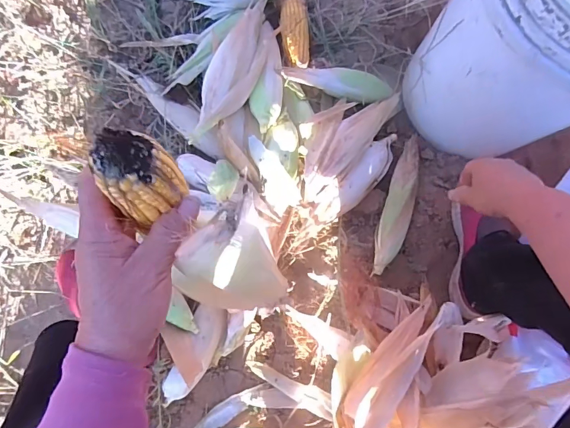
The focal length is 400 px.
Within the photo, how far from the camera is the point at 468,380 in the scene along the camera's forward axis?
21.92 inches

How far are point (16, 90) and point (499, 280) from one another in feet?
2.91

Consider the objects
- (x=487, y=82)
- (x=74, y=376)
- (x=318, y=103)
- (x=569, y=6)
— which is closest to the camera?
(x=74, y=376)

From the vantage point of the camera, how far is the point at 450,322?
24.46 inches

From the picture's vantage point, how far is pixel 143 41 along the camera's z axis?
725mm

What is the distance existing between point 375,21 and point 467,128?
0.27m

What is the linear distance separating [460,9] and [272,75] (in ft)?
0.99

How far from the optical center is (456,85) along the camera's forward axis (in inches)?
23.57

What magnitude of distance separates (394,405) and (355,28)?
65.7cm

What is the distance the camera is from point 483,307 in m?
0.63

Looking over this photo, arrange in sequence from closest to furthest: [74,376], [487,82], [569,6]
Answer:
[74,376]
[569,6]
[487,82]

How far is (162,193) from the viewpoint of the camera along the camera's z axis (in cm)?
23.5

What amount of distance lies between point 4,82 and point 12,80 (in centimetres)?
1.4

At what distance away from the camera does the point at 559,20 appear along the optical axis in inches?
16.50

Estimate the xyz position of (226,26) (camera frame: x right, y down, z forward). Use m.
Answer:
(-0.107, -0.341, 0.716)

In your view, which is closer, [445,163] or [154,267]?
[154,267]

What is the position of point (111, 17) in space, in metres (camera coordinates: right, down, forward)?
(-0.329, -0.372, 0.732)

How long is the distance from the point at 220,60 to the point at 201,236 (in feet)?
1.69

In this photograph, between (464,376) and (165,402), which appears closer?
(464,376)

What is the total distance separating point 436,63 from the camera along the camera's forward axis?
2.065 feet

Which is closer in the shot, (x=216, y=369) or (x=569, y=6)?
(x=569, y=6)

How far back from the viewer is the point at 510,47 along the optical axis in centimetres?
48.0

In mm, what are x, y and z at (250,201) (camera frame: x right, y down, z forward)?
(-60, -22, 673)
